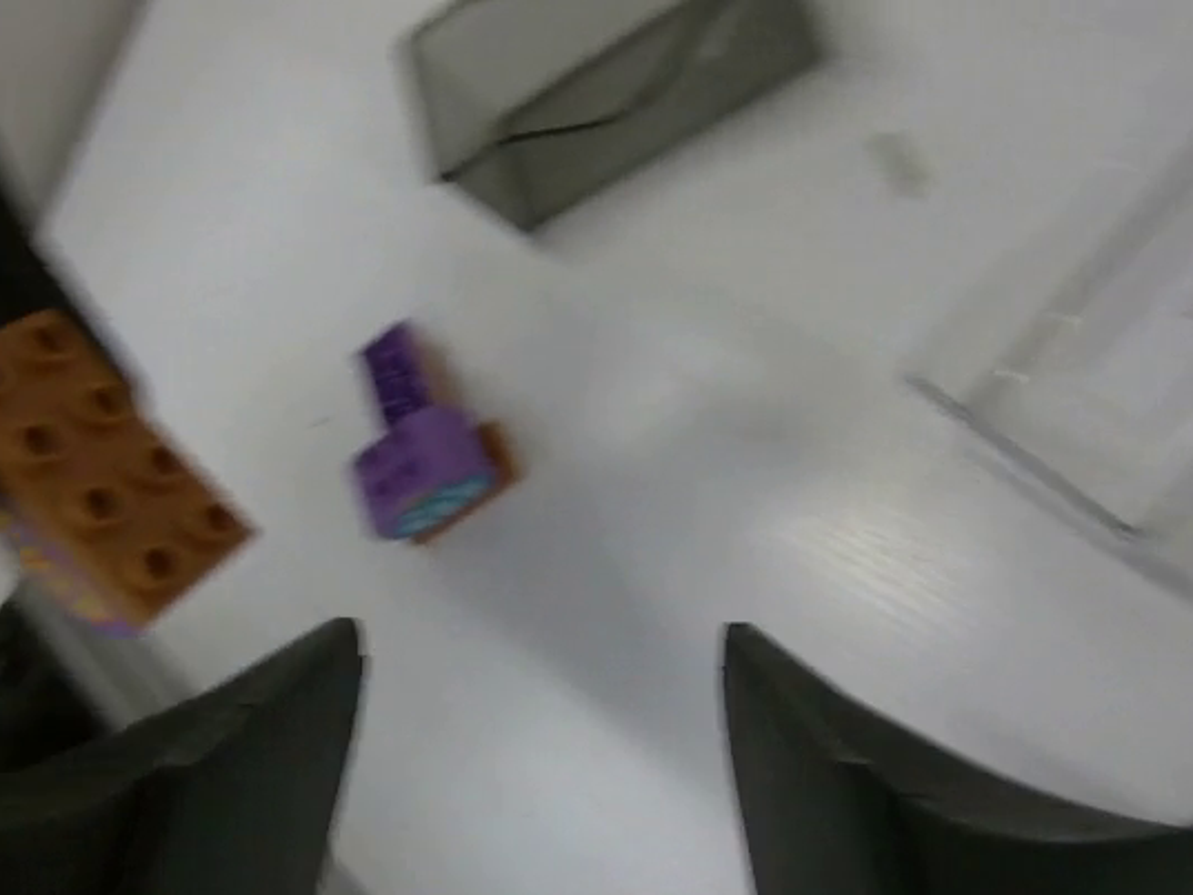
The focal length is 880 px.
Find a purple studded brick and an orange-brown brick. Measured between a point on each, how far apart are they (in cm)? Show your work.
Purple studded brick: at (432, 449), depth: about 36.0 cm
Orange-brown brick: at (27, 398), depth: about 17.1 cm
Offset across the image: about 5.0 cm
Depth offset = 36.0 - 17.1 = 18.9 cm
Distance = sqrt(offset across the image^2 + depth offset^2) = sqrt(5.0^2 + 18.9^2) = 19.6 cm
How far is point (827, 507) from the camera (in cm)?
32.3
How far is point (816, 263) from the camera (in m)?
0.34
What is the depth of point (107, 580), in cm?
16.9
